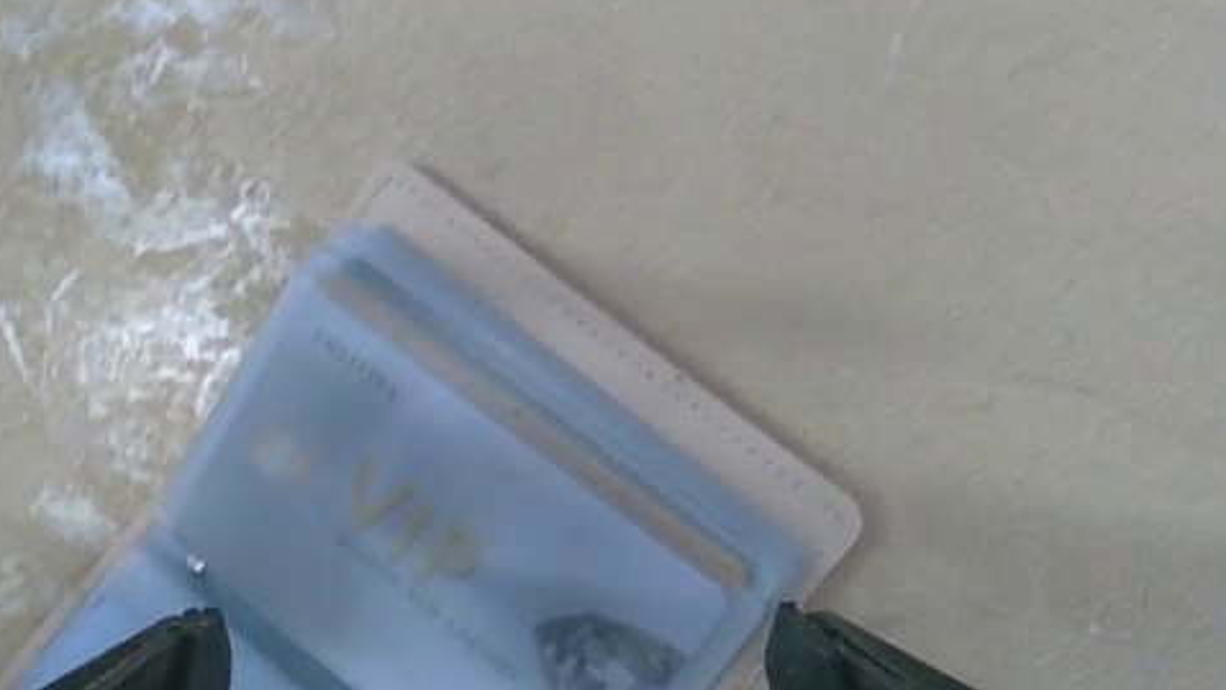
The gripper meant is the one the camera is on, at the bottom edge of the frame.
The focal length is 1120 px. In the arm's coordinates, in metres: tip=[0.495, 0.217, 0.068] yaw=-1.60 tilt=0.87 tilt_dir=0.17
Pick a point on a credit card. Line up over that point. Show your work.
Credit card: at (434, 550)
Where the gripper would land: (566, 631)
Gap right in the image ≈ -0.023 m
Gap up in the image ≈ 0.013 m
Image right, in the arm's axes = (cos(yaw), sin(yaw)) = (cos(-1.60), sin(-1.60)) = (-0.029, -1.000)
Image up, in the arm's axes = (-sin(yaw), cos(yaw)) = (1.000, -0.029)
Move = gap right × image right + gap up × image up = -0.023 × (-0.029, -1.000) + 0.013 × (1.000, -0.029) = (0.014, 0.023) m
Target = tip + move = (0.495, 0.217) + (0.014, 0.023) = (0.509, 0.240) m
Distance to move = √(0.014² + 0.023²) = 0.027 m
Lined up before moving (within 0.02 m)? 0.027 ≥ 0.02, so no
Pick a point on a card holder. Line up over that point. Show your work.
Card holder: at (742, 498)
Where the gripper would land: (566, 631)
Gap right in the image ≈ 0.031 m
Gap up in the image ≈ 0.022 m
Image right, in the arm's axes = (cos(yaw), sin(yaw)) = (cos(-1.60), sin(-1.60)) = (-0.029, -1.000)
Image up, in the arm's axes = (-sin(yaw), cos(yaw)) = (1.000, -0.029)
Move = gap right × image right + gap up × image up = 0.031 × (-0.029, -1.000) + 0.022 × (1.000, -0.029) = (0.021, -0.032) m
Target = tip + move = (0.495, 0.217) + (0.021, -0.032) = (0.516, 0.185) m
Distance to move = √(0.021² + (-0.032)²) = 0.038 m
Lined up before moving (within 0.02 m)? 0.038 ≥ 0.02, so no
